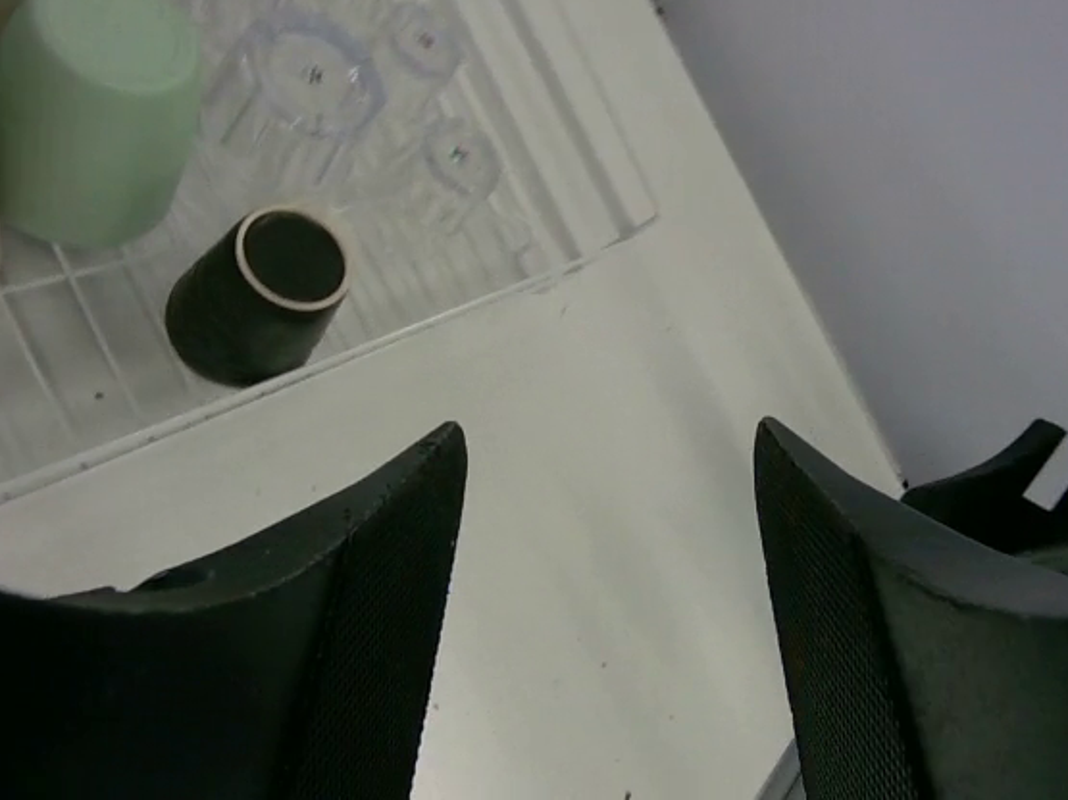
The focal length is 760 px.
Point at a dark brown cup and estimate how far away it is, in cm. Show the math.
Pixel: (251, 310)
Opposite edges: (212, 250), (312, 351)
Size in pixels = sqrt((312 - 212)**2 + (351 - 250)**2) = 142 px
Real size ~ 6.0 cm
Depth = focal length * real size / size in pixels = 760 * 6.0 / 142 = 32.1 cm
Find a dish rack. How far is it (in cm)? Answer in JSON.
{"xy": [89, 385], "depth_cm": 35.8}
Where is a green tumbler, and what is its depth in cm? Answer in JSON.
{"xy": [93, 87], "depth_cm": 26.0}
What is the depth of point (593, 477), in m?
0.540
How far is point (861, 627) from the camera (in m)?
0.085
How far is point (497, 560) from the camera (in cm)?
46.8
